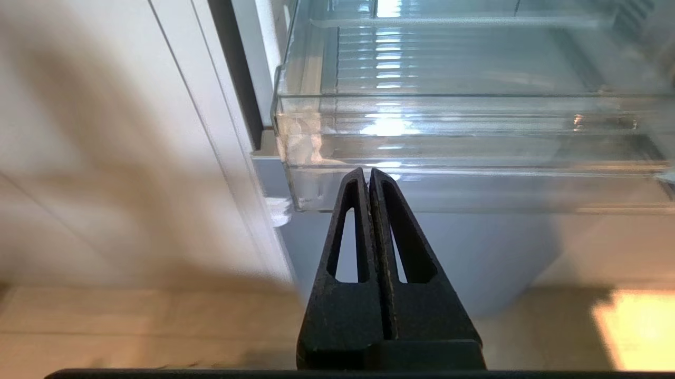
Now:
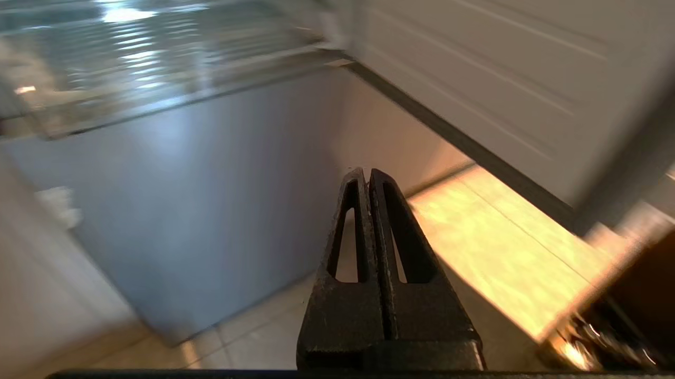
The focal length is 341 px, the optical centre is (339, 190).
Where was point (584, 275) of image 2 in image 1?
out of view
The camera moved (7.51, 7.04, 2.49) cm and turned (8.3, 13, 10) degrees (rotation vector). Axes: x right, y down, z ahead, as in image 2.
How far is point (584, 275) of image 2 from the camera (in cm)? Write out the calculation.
Match in image 1: out of view, so can't triangulate
Depth ≈ 116.1 cm
